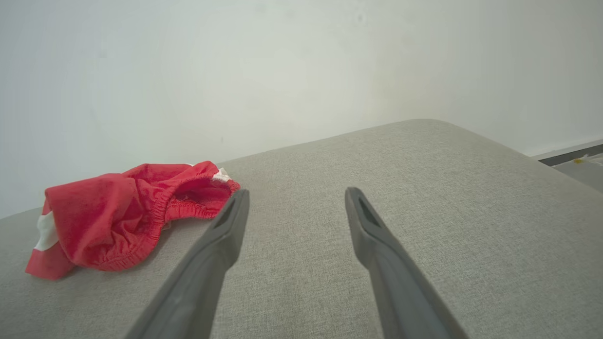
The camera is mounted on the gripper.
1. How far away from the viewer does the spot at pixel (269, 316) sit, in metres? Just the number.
0.179
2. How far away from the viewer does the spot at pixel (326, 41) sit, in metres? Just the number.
0.579
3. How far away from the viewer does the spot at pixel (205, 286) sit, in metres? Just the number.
0.066
